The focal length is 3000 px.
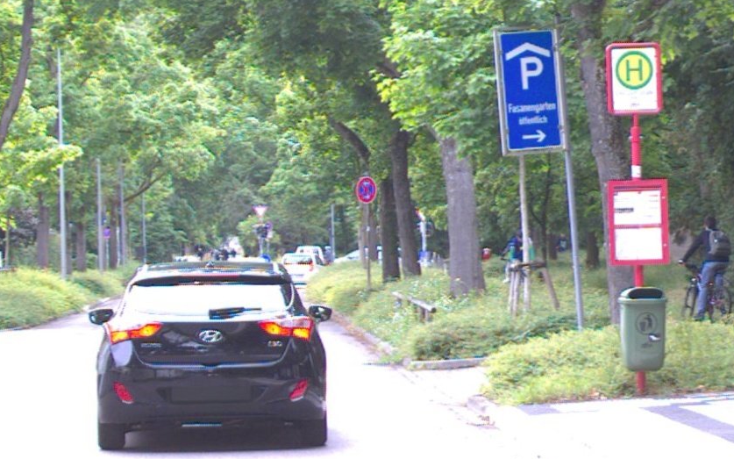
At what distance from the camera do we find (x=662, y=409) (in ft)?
78.5

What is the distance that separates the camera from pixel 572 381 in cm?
2652

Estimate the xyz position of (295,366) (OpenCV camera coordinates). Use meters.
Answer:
(-0.53, 1.01, 22.44)

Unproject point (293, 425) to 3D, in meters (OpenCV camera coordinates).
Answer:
(-0.56, 1.49, 23.05)

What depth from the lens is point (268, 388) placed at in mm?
22518

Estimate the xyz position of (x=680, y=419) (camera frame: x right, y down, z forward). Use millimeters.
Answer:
(2358, 1427, 22564)

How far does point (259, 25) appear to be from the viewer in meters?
53.2

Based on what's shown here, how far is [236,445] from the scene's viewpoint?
76.0 feet

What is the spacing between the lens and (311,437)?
24.3m

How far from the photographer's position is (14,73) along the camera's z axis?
80205 mm

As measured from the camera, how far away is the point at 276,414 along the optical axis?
22.4 meters

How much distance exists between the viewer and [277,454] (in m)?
22.3
